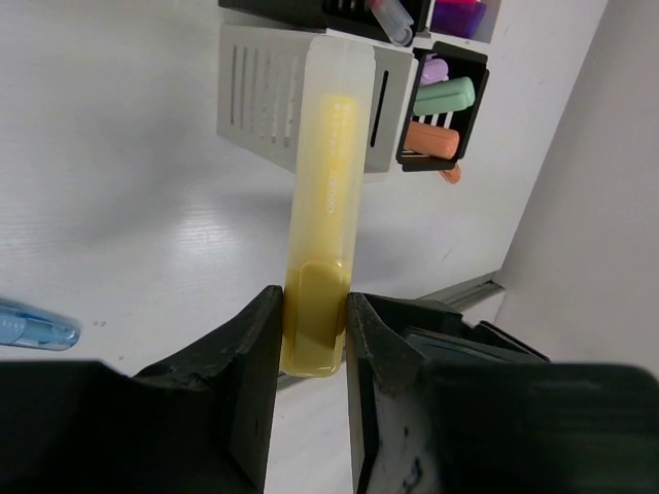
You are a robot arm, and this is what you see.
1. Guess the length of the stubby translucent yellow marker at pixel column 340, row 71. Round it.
11 cm
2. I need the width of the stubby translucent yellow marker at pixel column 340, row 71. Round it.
2 cm
